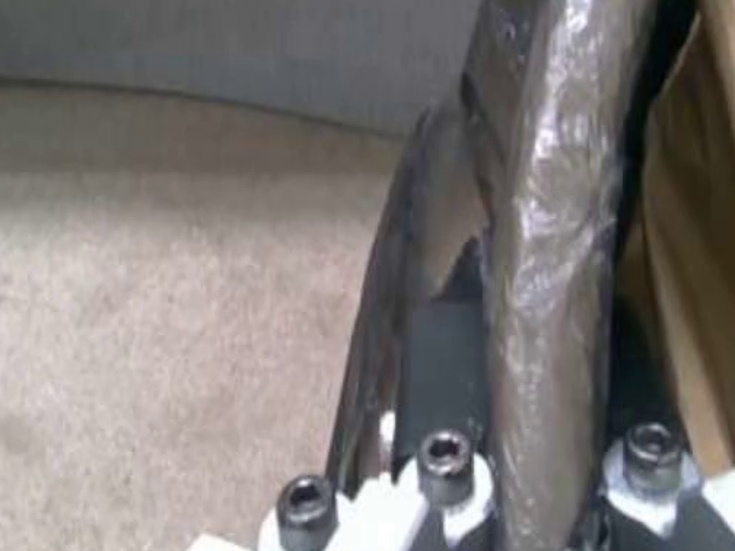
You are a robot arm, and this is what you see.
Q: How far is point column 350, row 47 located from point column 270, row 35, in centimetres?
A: ~7.0 cm
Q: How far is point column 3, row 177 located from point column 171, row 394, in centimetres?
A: ~26.7 cm
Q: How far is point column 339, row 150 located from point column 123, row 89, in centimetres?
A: ~22.7 cm
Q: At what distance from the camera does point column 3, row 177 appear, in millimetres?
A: Somewhere near 635 mm.
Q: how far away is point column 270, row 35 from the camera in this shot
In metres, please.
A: Maybe 0.617 m.
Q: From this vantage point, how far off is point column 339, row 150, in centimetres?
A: I'd say 60.8 cm.
